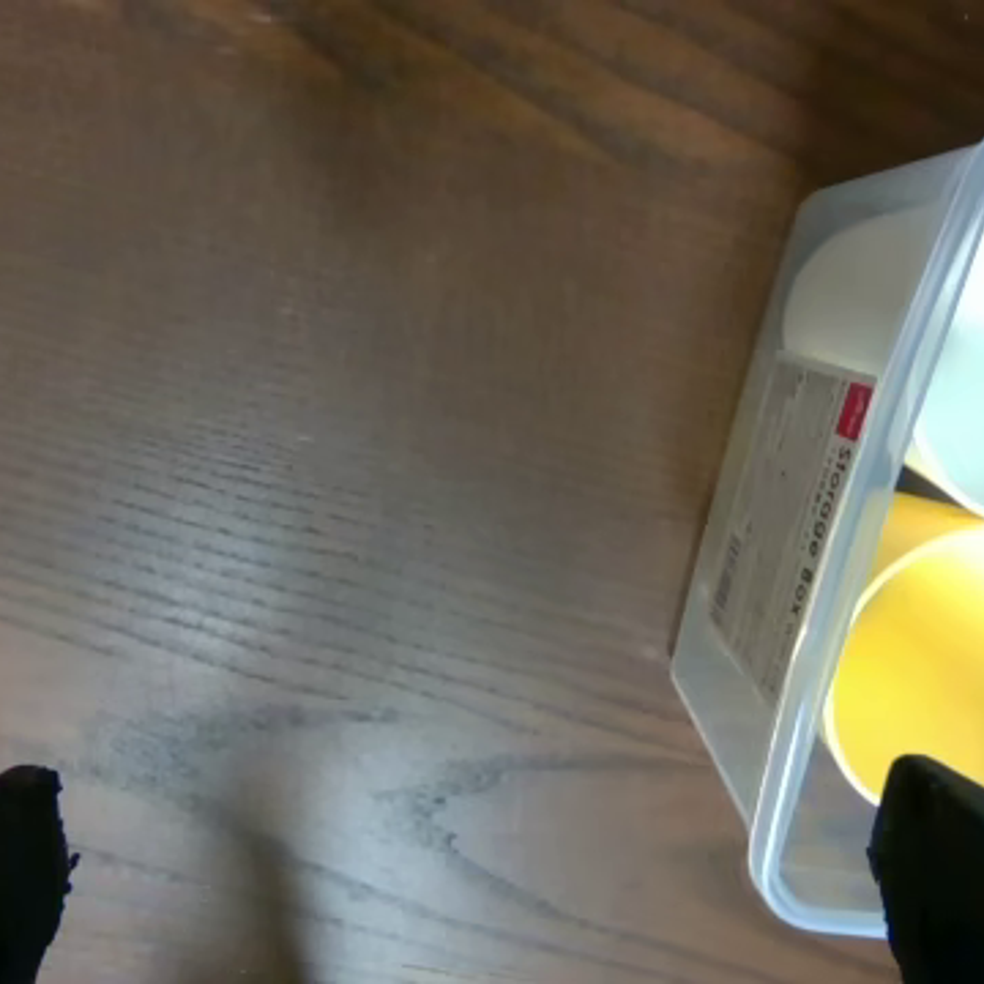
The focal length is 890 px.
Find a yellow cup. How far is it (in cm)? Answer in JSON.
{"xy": [982, 671], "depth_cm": 23.9}
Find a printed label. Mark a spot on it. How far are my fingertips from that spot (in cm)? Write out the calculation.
Where the fingertips would meet: pixel (443, 808), depth ~ 9.5 cm
Printed label: pixel (813, 400), depth ~ 21.5 cm
Forward = object depth - fingertip depth = 21.5 - 9.5 = 12.0 cm
Right of the fingertips ~ 8.8 cm
Down from the fingertips ~ -5.6 cm
Straight-line distance = sqrt(forward**2 + right**2 + down**2) = sqrt(12.0**2 + 8.8**2 + (-5.6)**2) = 15.9 cm
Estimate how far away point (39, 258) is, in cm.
24.3
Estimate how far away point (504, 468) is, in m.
0.27
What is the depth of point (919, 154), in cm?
25.8
